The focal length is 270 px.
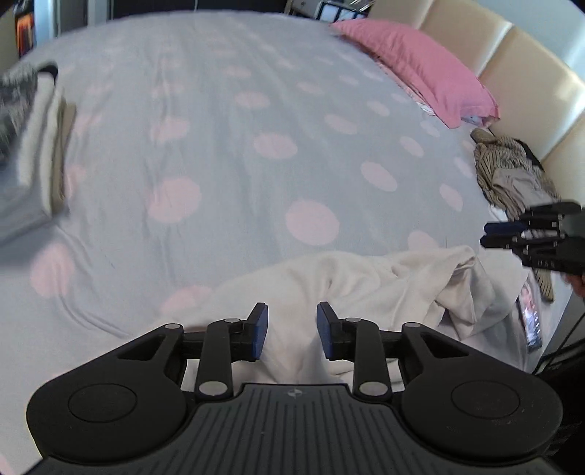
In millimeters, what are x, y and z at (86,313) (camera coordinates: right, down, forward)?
(-210, 69, 209)

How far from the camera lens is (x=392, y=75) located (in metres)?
0.85

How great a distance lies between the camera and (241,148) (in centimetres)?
39.3

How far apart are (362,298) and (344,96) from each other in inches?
22.08

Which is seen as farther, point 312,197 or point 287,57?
point 287,57

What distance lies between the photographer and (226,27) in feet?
2.53

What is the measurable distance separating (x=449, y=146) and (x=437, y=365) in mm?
758

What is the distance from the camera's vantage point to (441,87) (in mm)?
749

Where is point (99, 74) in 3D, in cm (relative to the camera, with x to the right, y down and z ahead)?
(-48.0, -41.8, 44.3)

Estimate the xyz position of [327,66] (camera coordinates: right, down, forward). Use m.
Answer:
(0.098, -0.551, 0.712)

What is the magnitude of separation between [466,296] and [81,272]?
43.5 centimetres

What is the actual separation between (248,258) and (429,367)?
250 millimetres

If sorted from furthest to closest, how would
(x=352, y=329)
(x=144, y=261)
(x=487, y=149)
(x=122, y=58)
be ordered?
(x=487, y=149)
(x=122, y=58)
(x=144, y=261)
(x=352, y=329)

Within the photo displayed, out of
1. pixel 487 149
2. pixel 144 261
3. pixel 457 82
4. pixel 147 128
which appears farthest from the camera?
pixel 457 82

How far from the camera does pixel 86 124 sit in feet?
1.12

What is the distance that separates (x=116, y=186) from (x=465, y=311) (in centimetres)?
46.8

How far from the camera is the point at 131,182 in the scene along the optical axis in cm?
30.7

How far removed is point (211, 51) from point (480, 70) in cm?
113.0

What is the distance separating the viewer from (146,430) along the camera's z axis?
0.135ft

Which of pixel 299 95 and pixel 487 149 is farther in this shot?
pixel 487 149

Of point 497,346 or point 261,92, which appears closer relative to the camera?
point 497,346

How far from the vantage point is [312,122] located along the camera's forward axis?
489mm

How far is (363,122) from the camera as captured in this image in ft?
1.80
